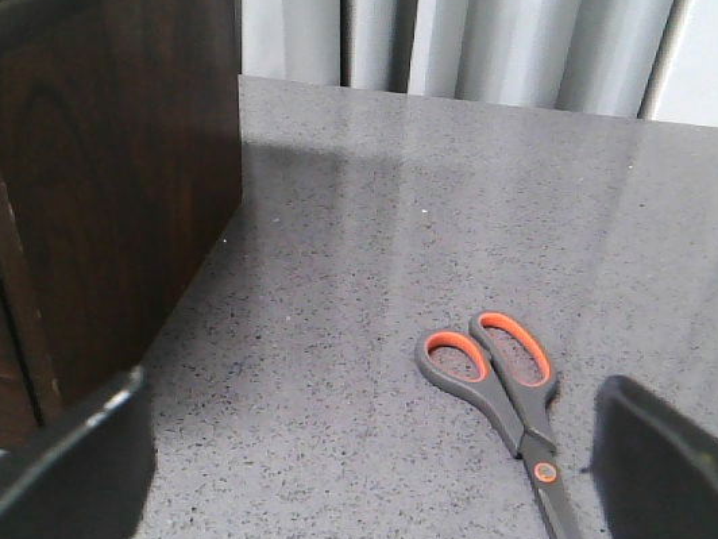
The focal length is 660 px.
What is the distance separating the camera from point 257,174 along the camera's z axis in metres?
0.56

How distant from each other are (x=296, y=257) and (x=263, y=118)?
229mm

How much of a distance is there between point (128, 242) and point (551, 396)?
9.45 inches

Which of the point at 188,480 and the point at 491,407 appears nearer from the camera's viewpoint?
the point at 188,480

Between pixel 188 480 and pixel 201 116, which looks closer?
pixel 188 480

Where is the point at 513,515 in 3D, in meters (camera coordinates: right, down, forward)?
(0.073, 0.115, 0.315)

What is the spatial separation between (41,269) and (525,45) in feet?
1.84

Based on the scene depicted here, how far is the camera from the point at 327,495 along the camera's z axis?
1.044 feet

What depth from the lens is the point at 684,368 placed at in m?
0.40

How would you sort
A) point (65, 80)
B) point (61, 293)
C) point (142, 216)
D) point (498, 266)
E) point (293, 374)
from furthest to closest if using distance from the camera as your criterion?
1. point (498, 266)
2. point (293, 374)
3. point (142, 216)
4. point (61, 293)
5. point (65, 80)

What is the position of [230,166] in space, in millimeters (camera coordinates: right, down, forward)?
(-93, -74, 477)

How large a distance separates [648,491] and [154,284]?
12.62 inches

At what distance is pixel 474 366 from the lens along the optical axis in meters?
0.39

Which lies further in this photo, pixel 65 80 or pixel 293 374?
pixel 293 374

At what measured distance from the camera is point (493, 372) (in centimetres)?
37.2

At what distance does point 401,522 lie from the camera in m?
0.31

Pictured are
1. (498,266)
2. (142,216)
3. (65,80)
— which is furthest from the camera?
(498,266)

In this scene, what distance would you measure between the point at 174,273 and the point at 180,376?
0.215 feet

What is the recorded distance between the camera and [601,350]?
40.6 cm

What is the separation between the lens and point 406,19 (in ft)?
2.24

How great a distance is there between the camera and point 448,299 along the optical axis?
43.8 cm

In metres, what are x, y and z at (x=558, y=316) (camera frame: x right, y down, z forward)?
(0.130, 0.031, 0.430)

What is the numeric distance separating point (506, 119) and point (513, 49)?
7.8 centimetres
